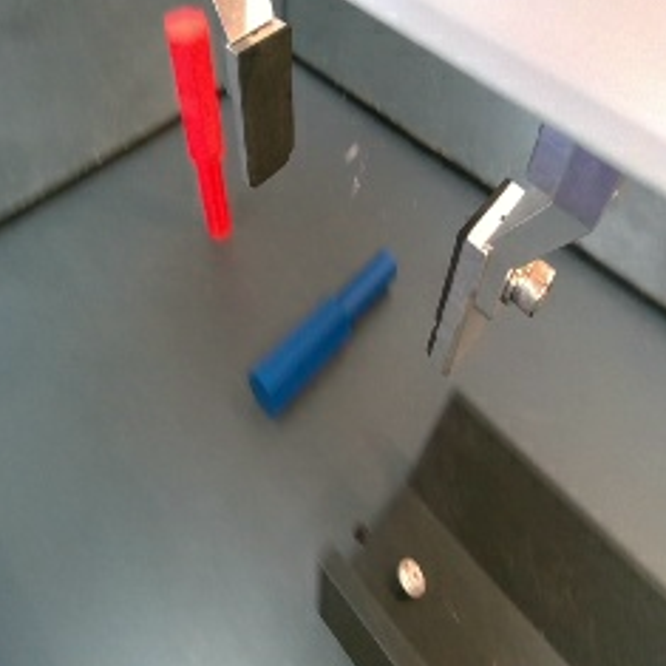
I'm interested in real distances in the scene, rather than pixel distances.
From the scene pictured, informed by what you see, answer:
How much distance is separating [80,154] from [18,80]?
4.8 centimetres

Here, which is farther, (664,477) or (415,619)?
(664,477)

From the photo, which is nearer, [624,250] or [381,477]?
[381,477]

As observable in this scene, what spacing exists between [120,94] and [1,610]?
0.262 m

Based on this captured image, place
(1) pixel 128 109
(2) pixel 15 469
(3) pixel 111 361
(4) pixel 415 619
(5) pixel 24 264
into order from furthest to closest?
1. (1) pixel 128 109
2. (5) pixel 24 264
3. (3) pixel 111 361
4. (2) pixel 15 469
5. (4) pixel 415 619

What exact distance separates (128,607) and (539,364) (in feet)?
0.737

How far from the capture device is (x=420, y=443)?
224 mm

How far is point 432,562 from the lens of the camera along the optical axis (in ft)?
0.621

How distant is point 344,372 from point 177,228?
0.139 meters

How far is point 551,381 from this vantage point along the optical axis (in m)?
0.246

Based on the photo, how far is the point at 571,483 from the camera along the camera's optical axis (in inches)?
8.55

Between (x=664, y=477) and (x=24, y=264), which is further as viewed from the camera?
(x=24, y=264)

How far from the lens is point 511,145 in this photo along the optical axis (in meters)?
0.311

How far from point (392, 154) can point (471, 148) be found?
0.058 metres

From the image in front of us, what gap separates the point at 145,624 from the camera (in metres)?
0.179

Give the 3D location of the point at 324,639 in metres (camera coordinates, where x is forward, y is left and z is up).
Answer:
(0.180, 0.003, -0.094)

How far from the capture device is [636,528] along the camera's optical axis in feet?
0.681

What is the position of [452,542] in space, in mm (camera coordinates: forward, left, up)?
(193, -52, -68)

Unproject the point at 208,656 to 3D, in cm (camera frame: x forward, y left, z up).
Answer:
(17.5, 5.0, -9.7)

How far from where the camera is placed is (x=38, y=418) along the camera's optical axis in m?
0.222

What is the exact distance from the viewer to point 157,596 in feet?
0.604

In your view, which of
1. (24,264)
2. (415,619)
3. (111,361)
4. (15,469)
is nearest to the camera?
(415,619)
